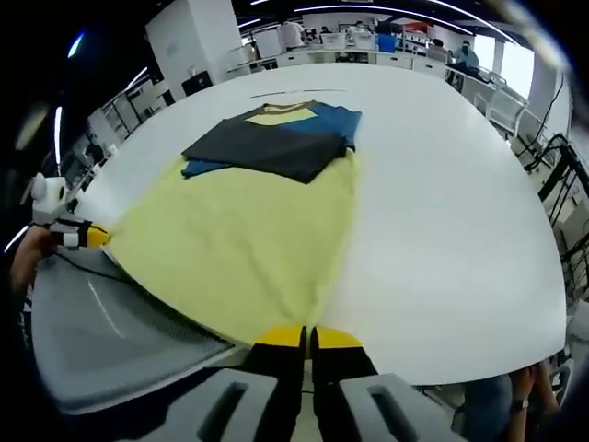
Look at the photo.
20 in — is the spot at x=242, y=224 closer than that to the camera? (Y/N)

Y

Which has the larger depth value, the spot at x=373, y=76 or the spot at x=279, y=289? Tell me briefly.

Looks like the spot at x=373, y=76.

I'm trying to tell which is farther from the camera, the spot at x=157, y=203 or the spot at x=432, y=313. Tell me briefly.

Looks like the spot at x=157, y=203.

Checking: how far is the spot at x=422, y=261 from my camera right now? Roughly is fine. Tell me briefly.

Looks like 6 in.

Range to the spot at x=314, y=141? Roughly is fine. Tell me briefly.

It's roughly 10 in from the lens.

